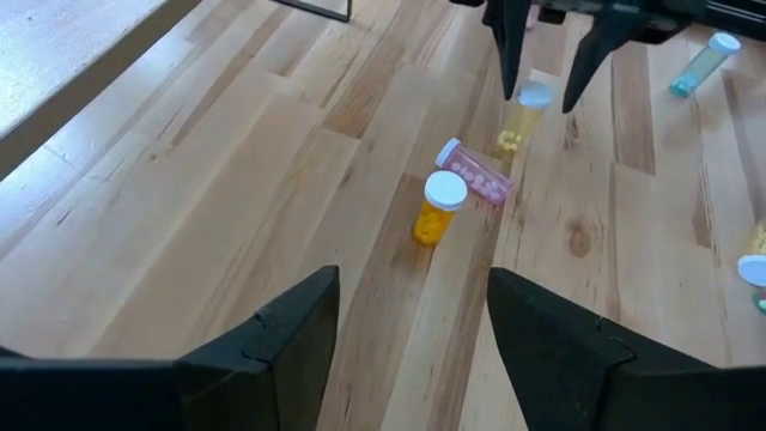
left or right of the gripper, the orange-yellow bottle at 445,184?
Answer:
right
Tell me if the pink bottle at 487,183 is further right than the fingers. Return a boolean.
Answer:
true
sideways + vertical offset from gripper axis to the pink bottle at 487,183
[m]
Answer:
right 0.074 metres and down 0.027 metres
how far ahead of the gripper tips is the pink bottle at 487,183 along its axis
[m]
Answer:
0.218 metres
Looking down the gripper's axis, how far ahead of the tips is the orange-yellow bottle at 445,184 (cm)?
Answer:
14.7 centimetres
